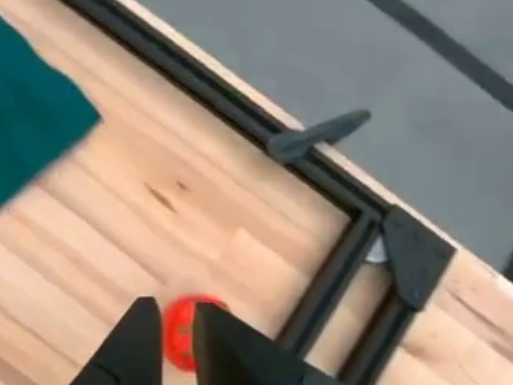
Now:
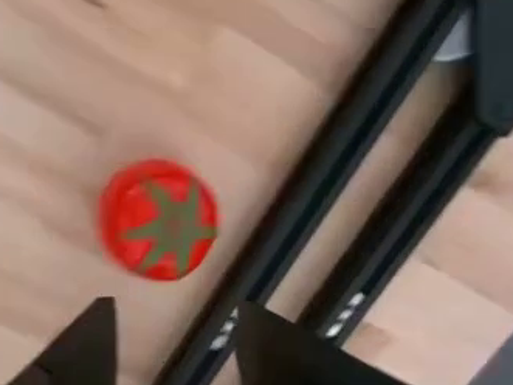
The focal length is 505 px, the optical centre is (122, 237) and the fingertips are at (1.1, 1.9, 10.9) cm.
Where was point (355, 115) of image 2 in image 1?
[322, 287]
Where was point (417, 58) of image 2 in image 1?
[355, 258]
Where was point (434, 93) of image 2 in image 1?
[373, 288]
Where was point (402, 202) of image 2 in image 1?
[360, 352]
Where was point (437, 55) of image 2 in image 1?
[367, 258]
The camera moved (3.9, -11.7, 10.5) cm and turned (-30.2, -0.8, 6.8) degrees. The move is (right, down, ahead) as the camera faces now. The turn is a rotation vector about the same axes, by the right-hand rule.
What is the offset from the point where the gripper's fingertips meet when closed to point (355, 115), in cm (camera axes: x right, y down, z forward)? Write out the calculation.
Same point in image 1: (322, 287)
Lens distortion: small
With the camera's turn undone = (322, 287) rotated by (30.2, 0.8, -6.8) degrees = (340, -23)
Disparity in y = -23 − 115 = -138 px
Pixels from centre = -23 − 237 = -260 px
Depth = (focal length × move down − pixels from centre × move ahead) ÷ disparity = (505 × (-11.7) − (-260) × 10.5) ÷ (-138) = (-5908.5 − (-2730)) ÷ (-138) = -3178.5 ÷ (-138) = 23.0 cm
Right of the camera = (x − centre x) × depth ÷ focal length = (355 − 122) × 23.0 ÷ 505 = 10.6 cm
Down from the camera = (y − centre y) × depth ÷ focal length = (115 − 237) × 23.0 ÷ 505 = -5.6 cm
Offset = (right, down, depth) − fingertips = (10.6, -5.6, 23.0) − (1.1, 1.9, 10.9) = (9.5, -7.5, 12.1) cm
Between the fingers? no
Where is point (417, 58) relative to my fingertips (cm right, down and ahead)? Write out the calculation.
Same point in image 1: (355, 258)
Lens distortion: small
With the camera's turn undone = (355, 258) rotated by (30.2, 0.8, -6.8) degrees = (382, -65)
Disparity in y = -65 − 58 = -123 px
Pixels from centre = -65 − 237 = -302 px
Depth = (focal length × move down − pixels from centre × move ahead) ÷ disparity = (505 × (-11.7) − (-302) × 10.5) ÷ (-123) = (-5908.5 − (-3171)) ÷ (-123) = -2737.5 ÷ (-123) = 22.3 cm
Right of the camera ≈ 13.2 cm
Down from the camera ≈ -8.0 cm
Offset = (right, down, depth) − fingertips = (13.2, -8.0, 22.3) − (1.1, 1.9, 10.9) = (12.1, -9.9, 11.4) cm
Between the fingers? no
